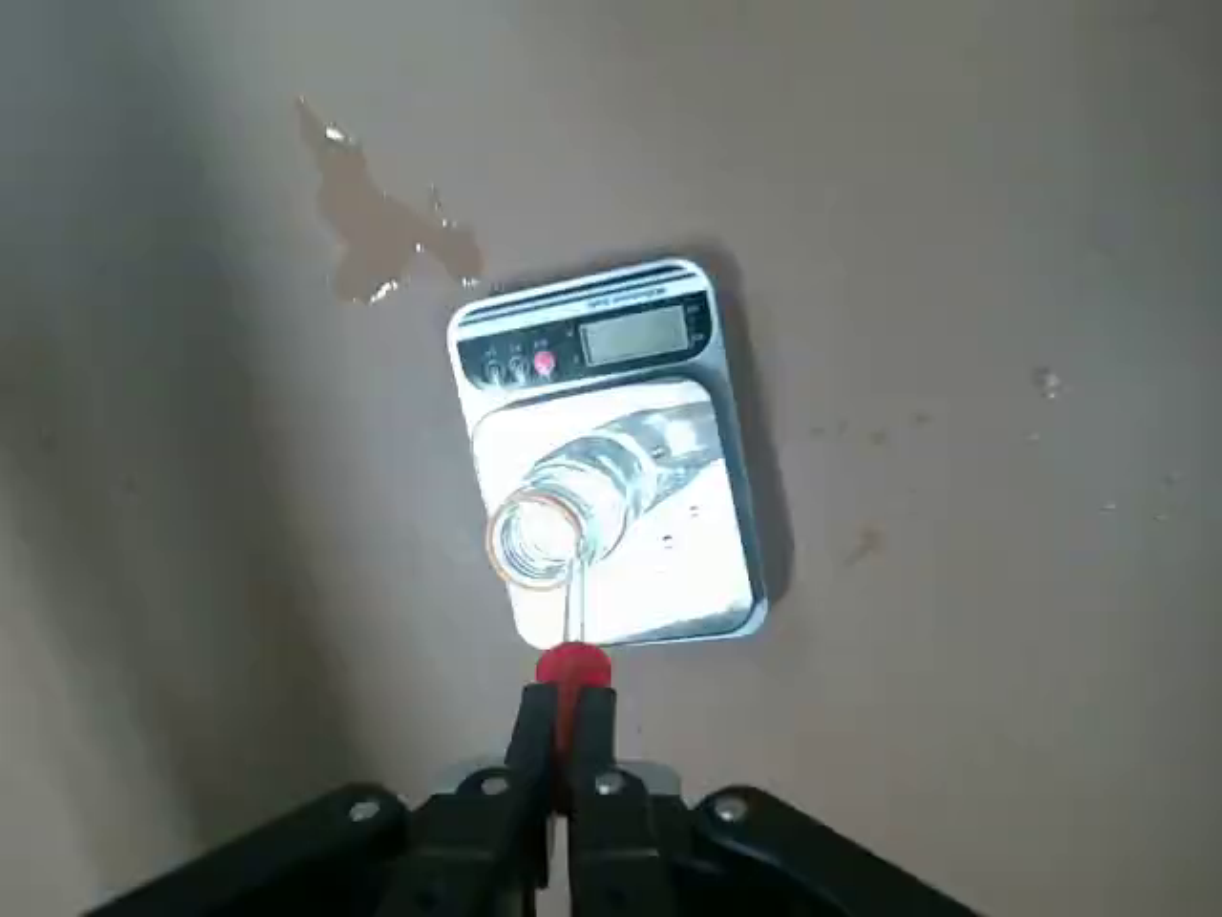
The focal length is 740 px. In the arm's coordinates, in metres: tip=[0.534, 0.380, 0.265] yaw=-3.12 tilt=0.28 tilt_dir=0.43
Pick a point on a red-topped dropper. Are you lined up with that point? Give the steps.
Red-topped dropper: pixel (568, 669)
Where the gripper would land: (713, 469)
Offset right in the image ≈ -0.004 m
Offset up in the image ≈ 0.008 m (as if seen from straight overhead; perspective puts the point's pixel below the landing spot)
Image right, in the arm's axes = (cos(yaw), sin(yaw)) = (cos(-3.12), sin(-3.12)) = (-1.000, -0.022)
Image up, in the arm's axes = (-sin(yaw), cos(yaw)) = (0.022, -1.000)
Move = offset right × image right + offset up × image up = -0.004 × (-1.000, -0.022) + 0.008 × (0.022, -1.000) = (0.004, -0.008) m
New position = tip + move = (0.534, 0.380) + (0.004, -0.008) = (0.538, 0.372) m
Distance to move = √(0.004² + (-0.008)²) = 0.009 m
Lined up (within 0.02 m)? 0.009 < 0.02, so yes
